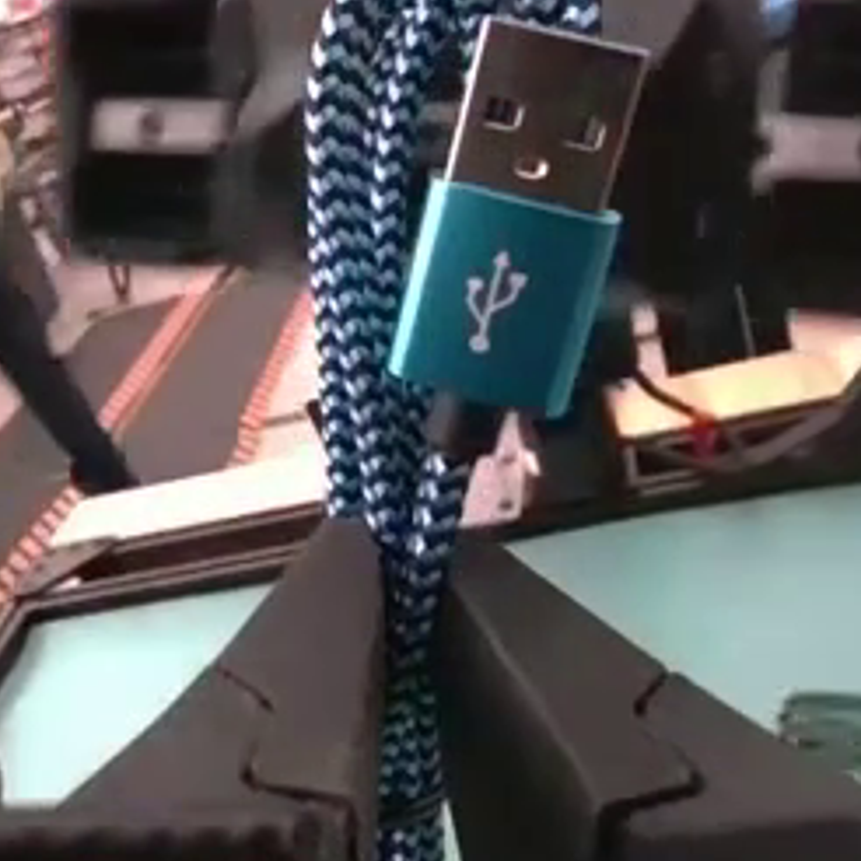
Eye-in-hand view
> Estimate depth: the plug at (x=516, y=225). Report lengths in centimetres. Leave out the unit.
9.0
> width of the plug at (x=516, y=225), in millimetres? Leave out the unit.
15
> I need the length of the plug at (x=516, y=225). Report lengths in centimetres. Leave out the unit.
3.0
